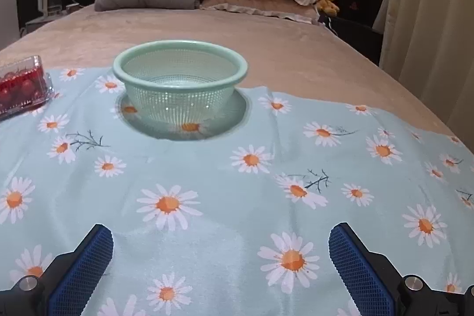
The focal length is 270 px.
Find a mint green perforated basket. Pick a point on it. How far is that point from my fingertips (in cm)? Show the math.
Where the fingertips would meet: pixel (219, 225), depth ≈ 12.9 cm
Mint green perforated basket: pixel (163, 71), depth ≈ 49.0 cm
Ahead = object depth - fingertip depth = 49.0 - 12.9 = 36.1 cm
Right of the fingertips ≈ -10.3 cm
Down from the fingertips ≈ -18.6 cm
Total distance = √(ahead² + right² + down²) = √(36.1² + (-10.3)² + (-18.6)²) = 41.9 cm
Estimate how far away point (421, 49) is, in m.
1.094
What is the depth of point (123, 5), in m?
1.298
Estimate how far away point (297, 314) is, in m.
0.189
